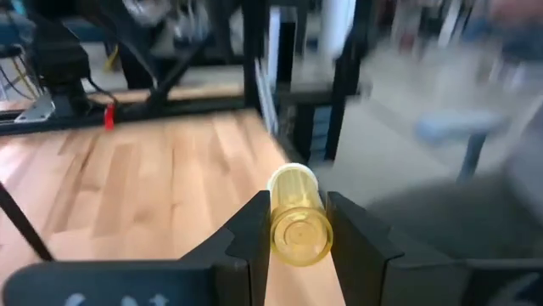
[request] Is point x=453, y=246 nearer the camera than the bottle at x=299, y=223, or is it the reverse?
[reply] the bottle at x=299, y=223
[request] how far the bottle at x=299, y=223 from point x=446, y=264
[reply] 52 millimetres
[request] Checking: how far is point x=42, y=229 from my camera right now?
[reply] 315 millimetres
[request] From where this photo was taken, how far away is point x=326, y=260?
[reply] 292 millimetres
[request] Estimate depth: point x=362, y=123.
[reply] 2343 millimetres
